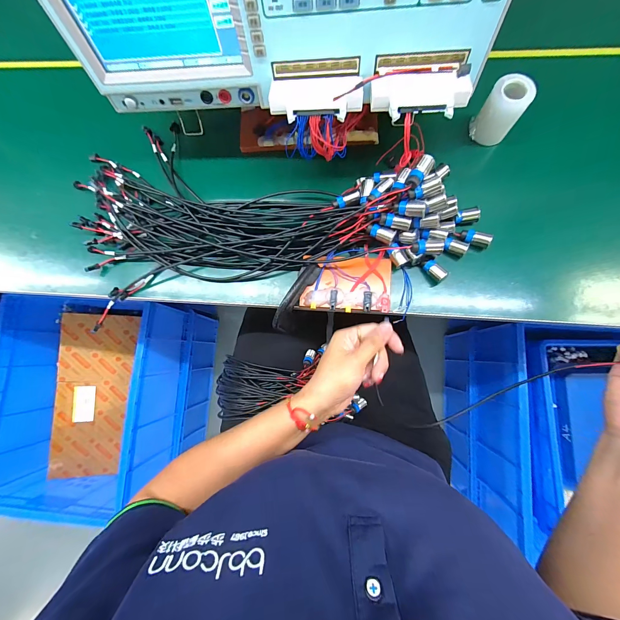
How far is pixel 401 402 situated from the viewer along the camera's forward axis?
507mm

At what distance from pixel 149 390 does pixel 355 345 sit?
25.17 inches

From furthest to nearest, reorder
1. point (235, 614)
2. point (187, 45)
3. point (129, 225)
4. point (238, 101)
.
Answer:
point (129, 225) > point (238, 101) > point (187, 45) > point (235, 614)

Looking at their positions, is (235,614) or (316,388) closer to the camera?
(235,614)

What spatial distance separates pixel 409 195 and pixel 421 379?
1.161 ft

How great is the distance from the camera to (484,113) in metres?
0.365

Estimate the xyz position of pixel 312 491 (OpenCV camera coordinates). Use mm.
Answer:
(2, 149, 234)

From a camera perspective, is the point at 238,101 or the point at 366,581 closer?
the point at 366,581

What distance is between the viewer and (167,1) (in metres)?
0.264

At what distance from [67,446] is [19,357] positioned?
10.91 inches

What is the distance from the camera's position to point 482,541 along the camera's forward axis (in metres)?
0.224

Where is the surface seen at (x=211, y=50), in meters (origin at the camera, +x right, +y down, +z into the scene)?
(-0.101, -0.268, 0.295)

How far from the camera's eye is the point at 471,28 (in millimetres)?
269

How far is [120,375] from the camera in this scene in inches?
33.25

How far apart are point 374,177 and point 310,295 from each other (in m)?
0.171

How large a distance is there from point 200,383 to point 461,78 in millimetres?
987

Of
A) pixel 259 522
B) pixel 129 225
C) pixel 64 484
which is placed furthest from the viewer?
pixel 64 484

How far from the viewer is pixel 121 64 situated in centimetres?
31.2

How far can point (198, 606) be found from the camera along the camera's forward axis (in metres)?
0.170

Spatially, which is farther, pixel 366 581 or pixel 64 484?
pixel 64 484

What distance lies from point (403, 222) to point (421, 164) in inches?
2.52

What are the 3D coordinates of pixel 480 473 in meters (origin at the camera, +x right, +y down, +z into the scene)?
(0.459, 0.441, 0.773)

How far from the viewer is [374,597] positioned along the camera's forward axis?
180 mm
